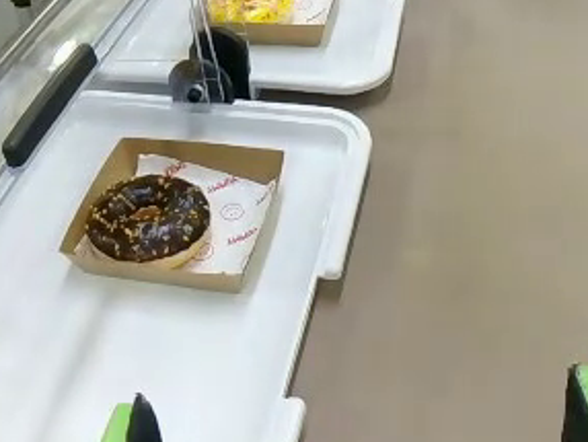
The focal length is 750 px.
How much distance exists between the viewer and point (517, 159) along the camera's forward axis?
60.6 centimetres

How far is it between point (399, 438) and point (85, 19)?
1.062ft

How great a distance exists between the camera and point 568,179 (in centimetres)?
58.7

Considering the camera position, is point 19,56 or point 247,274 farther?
point 247,274

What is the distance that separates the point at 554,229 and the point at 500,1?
1.144 ft

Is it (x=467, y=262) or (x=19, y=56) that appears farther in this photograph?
(x=467, y=262)

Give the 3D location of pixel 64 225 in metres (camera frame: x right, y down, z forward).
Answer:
(-0.183, 0.004, 0.576)

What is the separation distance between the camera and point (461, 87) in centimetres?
68.1

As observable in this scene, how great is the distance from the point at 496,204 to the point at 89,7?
1.111 ft

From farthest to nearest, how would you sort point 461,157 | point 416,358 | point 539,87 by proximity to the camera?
point 539,87 > point 461,157 > point 416,358

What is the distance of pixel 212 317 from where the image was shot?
50.9 cm

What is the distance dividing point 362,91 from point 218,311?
0.274 m

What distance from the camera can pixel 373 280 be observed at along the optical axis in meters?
0.529

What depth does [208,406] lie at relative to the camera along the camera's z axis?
45.8 cm

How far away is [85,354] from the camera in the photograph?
49.1cm

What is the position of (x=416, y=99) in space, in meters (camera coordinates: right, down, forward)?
(0.112, -0.110, 0.669)

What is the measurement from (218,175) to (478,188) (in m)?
0.208

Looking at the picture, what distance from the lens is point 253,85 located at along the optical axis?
66.7 cm

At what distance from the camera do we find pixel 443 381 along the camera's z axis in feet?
1.534

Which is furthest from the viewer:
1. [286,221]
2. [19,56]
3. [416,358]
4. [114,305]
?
[286,221]

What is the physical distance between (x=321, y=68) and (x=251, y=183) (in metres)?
0.168

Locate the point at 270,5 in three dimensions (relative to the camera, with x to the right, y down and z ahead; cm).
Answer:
(-2.5, -22.2, 74.5)

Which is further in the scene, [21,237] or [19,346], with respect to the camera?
[21,237]
